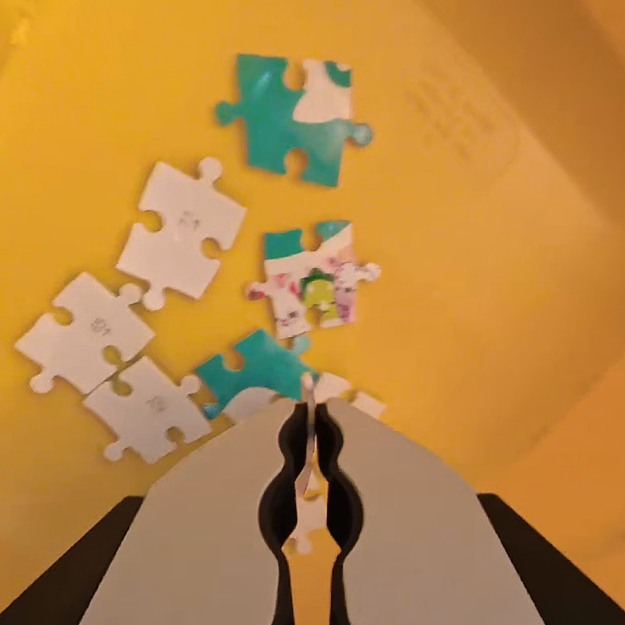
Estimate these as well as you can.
Let me know the depth of the point at (498, 386). A rough figure will do. Write numbers in words.

Eighteen centimetres

Now determine: the point at (273, 474) or the point at (193, 163), which is farther from the camera?

The point at (193, 163)

the depth at the point at (258, 367)? A rough figure will do. Write numbers in words.

Seventeen centimetres

How far away from the viewer does the point at (495, 437) sit? A rough figure will do. Write numbers in words.

Eighteen centimetres

Guess how far the point at (543, 314) is from the lens. A rough figure will do. Write numbers in words.

Seventeen centimetres

